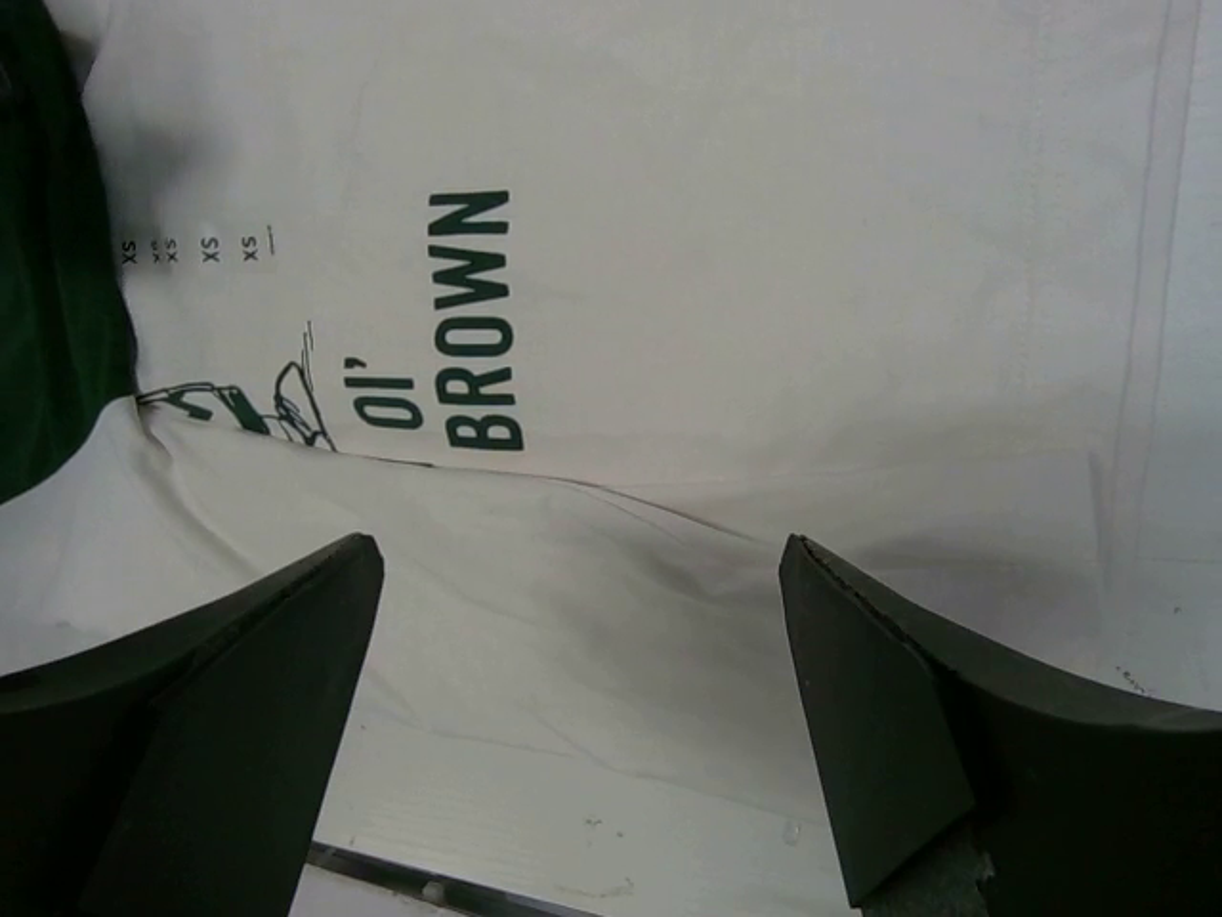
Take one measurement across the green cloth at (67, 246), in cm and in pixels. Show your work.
True size ~ 16.9 cm
Edges: (67, 58), (67, 457)
Size in the image = 457 - 58 = 399 px
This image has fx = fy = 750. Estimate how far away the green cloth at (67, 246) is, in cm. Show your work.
Distance = focal length * true size / size in the image = 750 * 16.9 / 399 = 31.8 cm
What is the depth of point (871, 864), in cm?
10.0
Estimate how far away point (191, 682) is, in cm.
8.3
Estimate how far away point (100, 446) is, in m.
0.341
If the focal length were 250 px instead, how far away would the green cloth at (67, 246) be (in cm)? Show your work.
Distance = focal length * true size / size in the image = 250 * 16.9 / 399 = 10.6 cm
